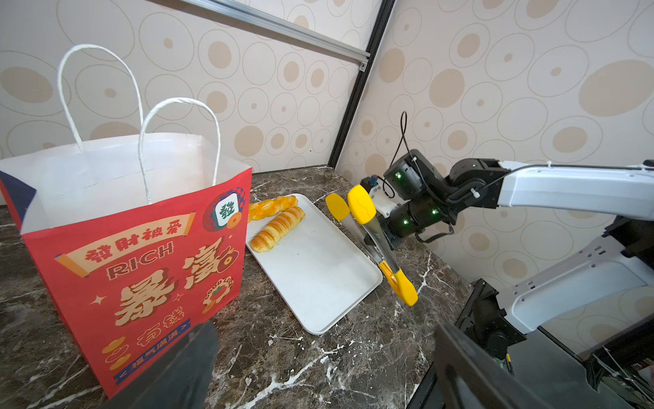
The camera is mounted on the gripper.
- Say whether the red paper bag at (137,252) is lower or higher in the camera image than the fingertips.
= higher
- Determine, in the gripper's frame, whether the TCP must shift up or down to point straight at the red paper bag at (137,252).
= down
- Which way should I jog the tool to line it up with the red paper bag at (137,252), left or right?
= left
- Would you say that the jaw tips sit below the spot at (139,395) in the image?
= no
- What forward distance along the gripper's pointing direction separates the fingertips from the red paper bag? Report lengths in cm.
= 11.8
